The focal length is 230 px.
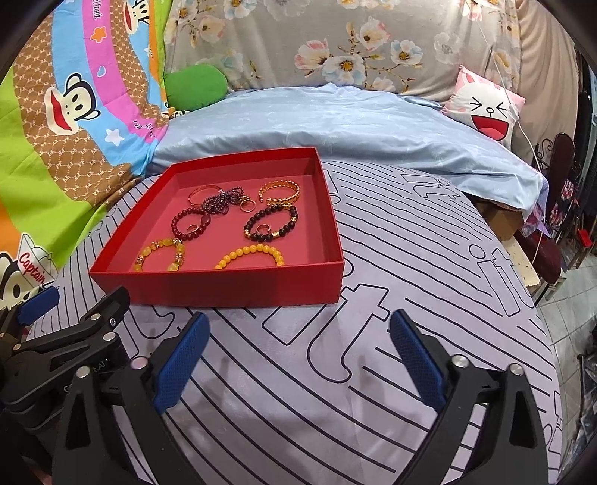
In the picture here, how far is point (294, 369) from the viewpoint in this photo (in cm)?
15.1

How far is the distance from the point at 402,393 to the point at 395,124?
631mm

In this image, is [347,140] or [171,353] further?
[347,140]

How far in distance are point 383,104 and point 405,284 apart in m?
0.87

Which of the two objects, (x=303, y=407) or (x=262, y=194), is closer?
(x=303, y=407)

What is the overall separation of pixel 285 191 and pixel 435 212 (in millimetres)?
215

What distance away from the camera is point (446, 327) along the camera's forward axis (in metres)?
0.16

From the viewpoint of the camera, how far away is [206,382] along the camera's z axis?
0.468ft

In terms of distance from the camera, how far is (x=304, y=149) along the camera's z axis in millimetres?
324

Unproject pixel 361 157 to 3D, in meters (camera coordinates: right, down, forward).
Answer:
(0.131, -0.200, 0.456)

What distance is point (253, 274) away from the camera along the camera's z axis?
15.4 centimetres

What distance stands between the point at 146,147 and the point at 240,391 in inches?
23.58

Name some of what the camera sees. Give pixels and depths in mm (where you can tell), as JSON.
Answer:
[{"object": "orange bead bracelet", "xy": [248, 256]}, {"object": "white face cushion", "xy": [485, 108]}, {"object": "dark bead bracelet", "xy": [271, 222]}, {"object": "red tray", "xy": [239, 287], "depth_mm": 166}]

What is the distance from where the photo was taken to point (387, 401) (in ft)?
0.42

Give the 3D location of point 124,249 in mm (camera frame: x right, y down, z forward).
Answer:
(-207, -2, 215)

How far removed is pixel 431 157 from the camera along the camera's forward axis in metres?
0.44

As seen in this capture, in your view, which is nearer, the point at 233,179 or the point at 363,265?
the point at 363,265

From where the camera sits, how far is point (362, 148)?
444 mm
